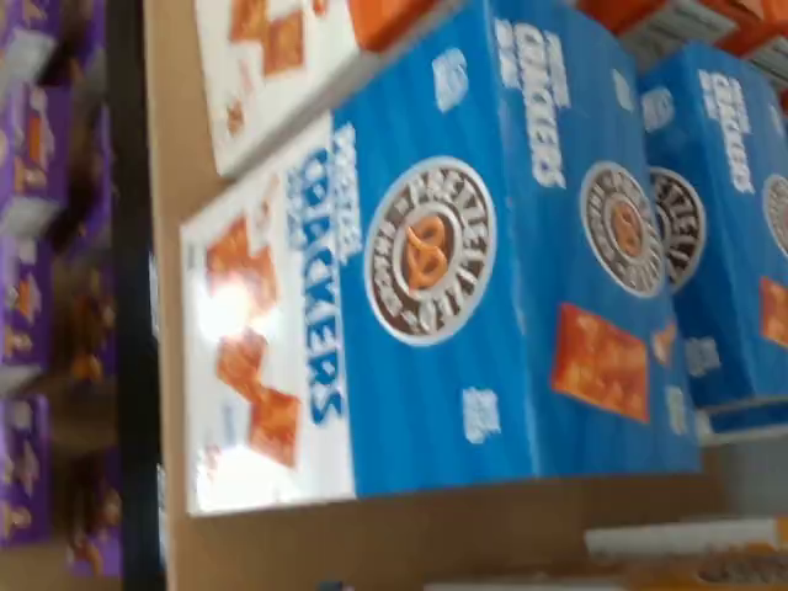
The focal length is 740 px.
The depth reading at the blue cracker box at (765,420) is 348 millimeters.
